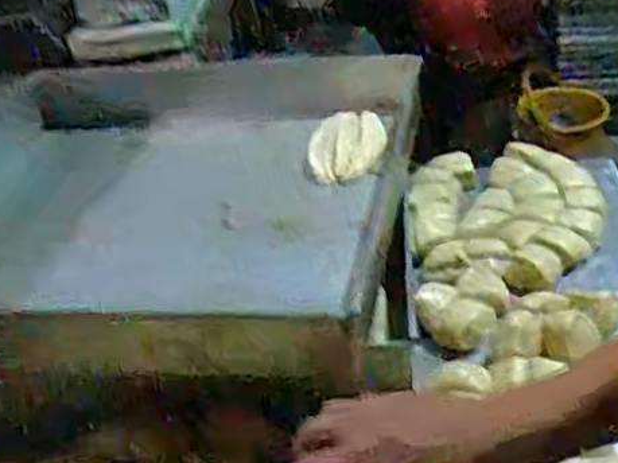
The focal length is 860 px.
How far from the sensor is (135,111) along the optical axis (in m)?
0.93

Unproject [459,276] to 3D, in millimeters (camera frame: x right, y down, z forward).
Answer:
(132, 39, 741)

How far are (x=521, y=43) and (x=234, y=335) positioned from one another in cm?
44.3

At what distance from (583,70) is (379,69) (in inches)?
8.62

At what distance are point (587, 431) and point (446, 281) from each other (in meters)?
0.30

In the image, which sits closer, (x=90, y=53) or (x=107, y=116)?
(x=90, y=53)

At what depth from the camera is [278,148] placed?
92.2 cm

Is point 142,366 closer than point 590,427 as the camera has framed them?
No

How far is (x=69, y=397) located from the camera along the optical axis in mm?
617

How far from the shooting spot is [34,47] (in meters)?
0.82

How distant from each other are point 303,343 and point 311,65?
38.9cm

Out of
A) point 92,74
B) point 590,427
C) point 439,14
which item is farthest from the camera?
point 92,74

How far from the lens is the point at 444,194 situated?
0.86 metres

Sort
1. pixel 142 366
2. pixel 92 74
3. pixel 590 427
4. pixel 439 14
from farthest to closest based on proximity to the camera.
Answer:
pixel 92 74
pixel 439 14
pixel 142 366
pixel 590 427

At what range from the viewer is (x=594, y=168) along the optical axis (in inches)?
35.74

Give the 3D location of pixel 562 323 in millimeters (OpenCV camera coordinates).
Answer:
(201, 73, 669)

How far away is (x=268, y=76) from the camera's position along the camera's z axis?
0.91m

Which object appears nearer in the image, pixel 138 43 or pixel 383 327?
pixel 383 327

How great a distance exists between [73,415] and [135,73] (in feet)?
1.25

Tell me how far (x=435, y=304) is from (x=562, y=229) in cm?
16.2

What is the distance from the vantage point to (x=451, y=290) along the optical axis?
722 mm

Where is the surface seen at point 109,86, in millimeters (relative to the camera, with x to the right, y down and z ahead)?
(-199, -146, 893)

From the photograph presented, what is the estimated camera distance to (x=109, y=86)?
35.14 inches
